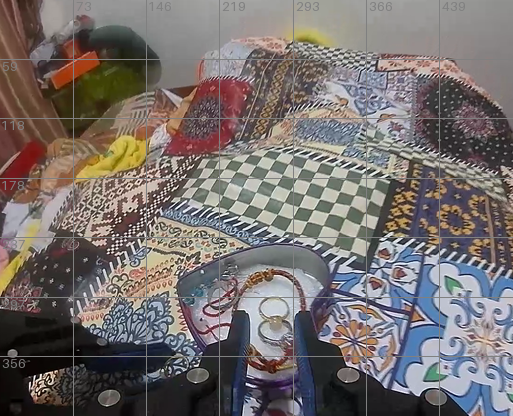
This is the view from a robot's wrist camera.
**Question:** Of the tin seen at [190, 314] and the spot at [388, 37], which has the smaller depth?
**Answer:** the tin seen at [190, 314]

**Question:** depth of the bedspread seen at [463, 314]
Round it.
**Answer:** 16 centimeters

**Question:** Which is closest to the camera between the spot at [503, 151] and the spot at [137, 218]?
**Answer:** the spot at [137, 218]

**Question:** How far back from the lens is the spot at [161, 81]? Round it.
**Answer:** 167 centimeters

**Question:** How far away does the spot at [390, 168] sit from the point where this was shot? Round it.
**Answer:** 28 centimeters

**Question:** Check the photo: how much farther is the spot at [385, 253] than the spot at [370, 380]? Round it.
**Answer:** 15 centimeters

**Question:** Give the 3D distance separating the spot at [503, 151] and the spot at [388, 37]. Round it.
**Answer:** 96 centimeters

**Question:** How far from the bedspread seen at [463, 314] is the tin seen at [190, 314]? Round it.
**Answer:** 19 centimeters

